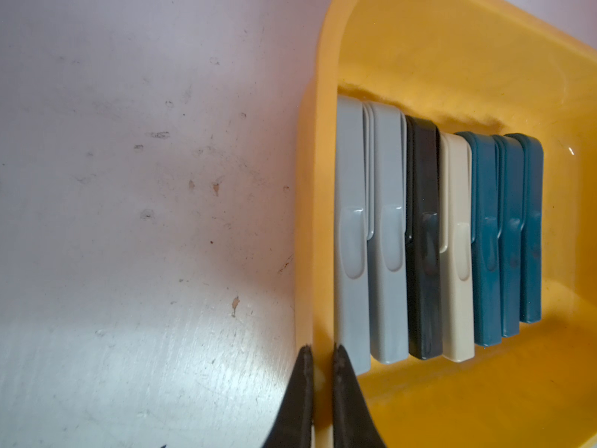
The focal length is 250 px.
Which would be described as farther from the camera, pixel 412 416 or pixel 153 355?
pixel 412 416

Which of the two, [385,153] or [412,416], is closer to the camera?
[385,153]

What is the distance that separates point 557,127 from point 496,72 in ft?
0.45

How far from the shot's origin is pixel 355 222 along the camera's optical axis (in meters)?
0.13

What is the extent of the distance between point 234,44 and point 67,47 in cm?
7.2

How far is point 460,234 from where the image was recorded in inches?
6.26

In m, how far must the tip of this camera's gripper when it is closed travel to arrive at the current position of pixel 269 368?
0.07

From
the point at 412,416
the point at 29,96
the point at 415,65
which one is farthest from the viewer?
the point at 412,416

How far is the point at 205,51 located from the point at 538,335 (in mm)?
357

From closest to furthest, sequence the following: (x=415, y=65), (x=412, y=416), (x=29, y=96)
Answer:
(x=29, y=96) < (x=415, y=65) < (x=412, y=416)

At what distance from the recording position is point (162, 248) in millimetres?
132

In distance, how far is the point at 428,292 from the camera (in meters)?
0.15

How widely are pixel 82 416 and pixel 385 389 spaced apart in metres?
0.17

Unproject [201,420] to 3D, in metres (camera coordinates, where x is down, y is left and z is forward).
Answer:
(0.099, 0.052, 0.142)

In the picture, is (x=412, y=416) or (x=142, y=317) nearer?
(x=142, y=317)

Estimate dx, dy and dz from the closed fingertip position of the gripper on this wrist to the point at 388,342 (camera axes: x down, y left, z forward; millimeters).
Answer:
(14, -43, 44)

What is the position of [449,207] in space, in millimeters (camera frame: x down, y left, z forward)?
(-10, -100, 157)

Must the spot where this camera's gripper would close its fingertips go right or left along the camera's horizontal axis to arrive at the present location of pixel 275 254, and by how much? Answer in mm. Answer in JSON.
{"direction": "left", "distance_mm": 21}

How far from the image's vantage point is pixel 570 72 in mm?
148

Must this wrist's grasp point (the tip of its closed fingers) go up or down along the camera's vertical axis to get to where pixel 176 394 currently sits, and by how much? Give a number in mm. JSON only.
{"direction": "down", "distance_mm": 34}

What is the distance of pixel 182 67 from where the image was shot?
13.2 centimetres

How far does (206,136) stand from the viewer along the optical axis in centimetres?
13.7

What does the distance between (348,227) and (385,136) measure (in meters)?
0.06

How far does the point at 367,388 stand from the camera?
0.570 ft

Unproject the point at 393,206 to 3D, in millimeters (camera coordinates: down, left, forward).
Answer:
(-10, -55, 141)

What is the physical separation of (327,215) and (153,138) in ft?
0.32

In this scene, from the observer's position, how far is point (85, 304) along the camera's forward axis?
0.405 feet
